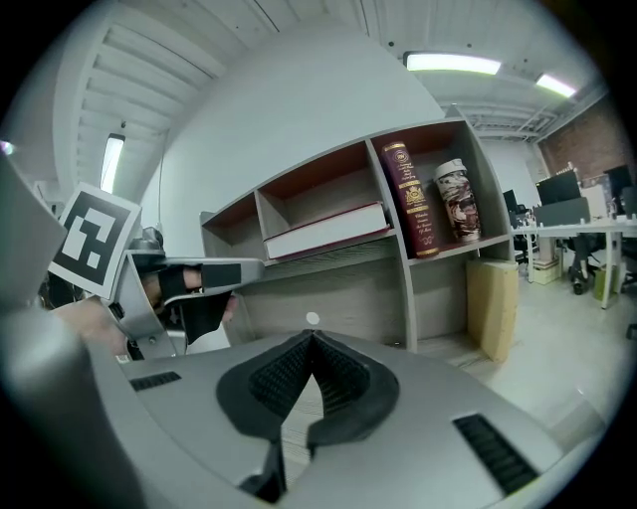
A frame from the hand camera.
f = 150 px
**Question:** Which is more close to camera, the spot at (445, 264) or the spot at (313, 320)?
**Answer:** the spot at (445, 264)

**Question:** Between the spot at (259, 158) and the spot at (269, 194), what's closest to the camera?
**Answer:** the spot at (269, 194)

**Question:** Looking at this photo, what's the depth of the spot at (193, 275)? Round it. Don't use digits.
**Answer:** ten centimetres

